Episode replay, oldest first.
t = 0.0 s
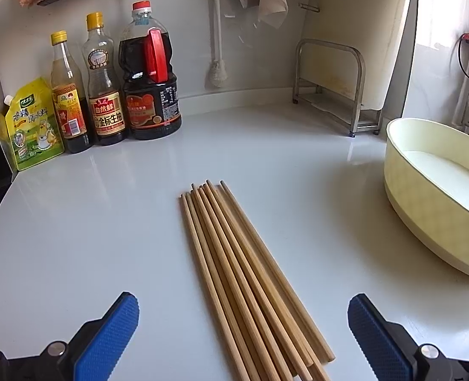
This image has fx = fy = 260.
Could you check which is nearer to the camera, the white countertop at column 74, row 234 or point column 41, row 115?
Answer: The nearer to the camera, of the white countertop at column 74, row 234 and point column 41, row 115, is the white countertop at column 74, row 234.
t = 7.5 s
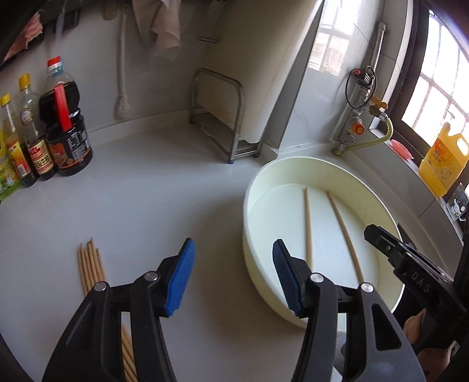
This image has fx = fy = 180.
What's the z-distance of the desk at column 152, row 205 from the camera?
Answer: Along the camera's viewing axis, the desk at column 152, row 205 is 27.4 cm out.
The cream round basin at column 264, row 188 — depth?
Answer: From the viewpoint of this photo, the cream round basin at column 264, row 188 is 28.6 cm away.
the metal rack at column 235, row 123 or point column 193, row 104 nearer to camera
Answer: Looking at the metal rack at column 235, row 123 and point column 193, row 104, the camera sits closer to the metal rack at column 235, row 123.
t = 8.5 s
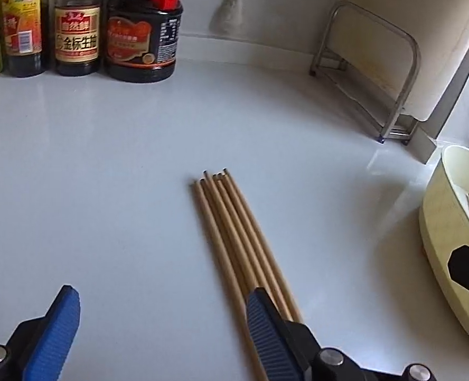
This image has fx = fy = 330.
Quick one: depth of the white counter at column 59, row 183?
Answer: From where the picture was taken, the white counter at column 59, row 183 is about 24.3 cm away.
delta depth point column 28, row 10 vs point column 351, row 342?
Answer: Point column 28, row 10 is farther from the camera than point column 351, row 342 by 8.4 cm.
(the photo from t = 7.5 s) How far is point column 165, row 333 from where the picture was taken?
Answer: The distance between the camera and point column 165, row 333 comes out to 15.5 cm.
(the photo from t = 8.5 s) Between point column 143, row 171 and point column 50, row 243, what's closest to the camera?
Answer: Out of point column 143, row 171 and point column 50, row 243, closest to the camera is point column 50, row 243.
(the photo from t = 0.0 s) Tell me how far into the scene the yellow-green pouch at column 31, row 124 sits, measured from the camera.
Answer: From where the picture was taken, the yellow-green pouch at column 31, row 124 is about 41.6 cm away.
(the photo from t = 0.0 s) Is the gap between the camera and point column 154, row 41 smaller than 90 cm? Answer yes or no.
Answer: Yes.
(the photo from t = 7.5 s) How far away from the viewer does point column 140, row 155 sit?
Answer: Point column 140, row 155 sits 35.3 cm from the camera.
